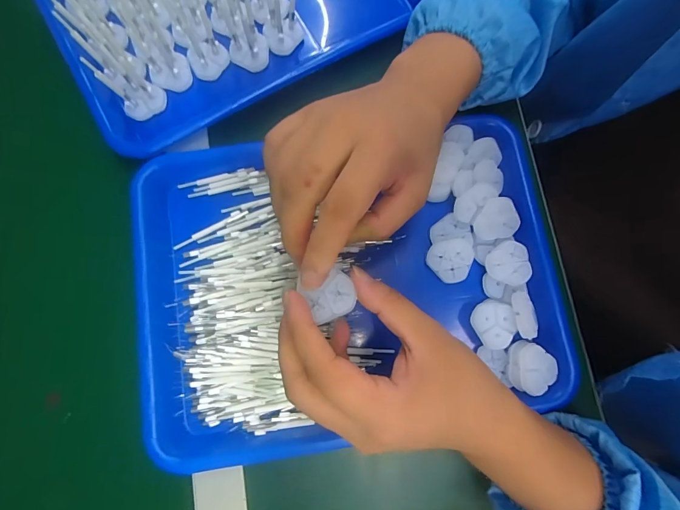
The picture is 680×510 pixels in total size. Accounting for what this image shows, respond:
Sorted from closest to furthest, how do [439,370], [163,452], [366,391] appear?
[366,391]
[439,370]
[163,452]

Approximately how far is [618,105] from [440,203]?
5.64 inches

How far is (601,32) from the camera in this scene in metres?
0.272

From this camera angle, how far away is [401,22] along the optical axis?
0.330m

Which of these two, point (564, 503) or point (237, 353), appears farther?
point (237, 353)

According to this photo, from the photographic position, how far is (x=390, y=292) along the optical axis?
0.213 meters

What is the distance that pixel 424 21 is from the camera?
28.0 centimetres

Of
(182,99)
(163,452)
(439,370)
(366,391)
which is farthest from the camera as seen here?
(182,99)

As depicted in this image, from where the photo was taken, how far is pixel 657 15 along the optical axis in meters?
0.235

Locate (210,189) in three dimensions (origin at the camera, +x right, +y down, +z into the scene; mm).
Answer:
(-116, -59, 321)

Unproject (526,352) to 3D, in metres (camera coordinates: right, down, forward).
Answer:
(0.147, 0.077, 0.283)

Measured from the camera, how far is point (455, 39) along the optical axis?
260mm

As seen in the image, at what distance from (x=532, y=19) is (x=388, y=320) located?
0.815 feet

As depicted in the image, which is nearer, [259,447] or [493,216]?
[259,447]

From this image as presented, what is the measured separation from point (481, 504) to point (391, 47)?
41.1 centimetres

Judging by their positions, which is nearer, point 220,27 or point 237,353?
point 237,353

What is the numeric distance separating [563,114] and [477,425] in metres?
0.298

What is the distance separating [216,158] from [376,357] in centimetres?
21.7

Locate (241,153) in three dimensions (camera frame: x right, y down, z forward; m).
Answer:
(-0.086, -0.088, 0.313)

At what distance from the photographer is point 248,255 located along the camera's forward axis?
30.9 centimetres

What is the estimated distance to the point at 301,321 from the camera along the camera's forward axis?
19.7cm

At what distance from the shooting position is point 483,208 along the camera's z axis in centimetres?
29.9

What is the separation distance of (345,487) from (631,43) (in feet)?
1.355
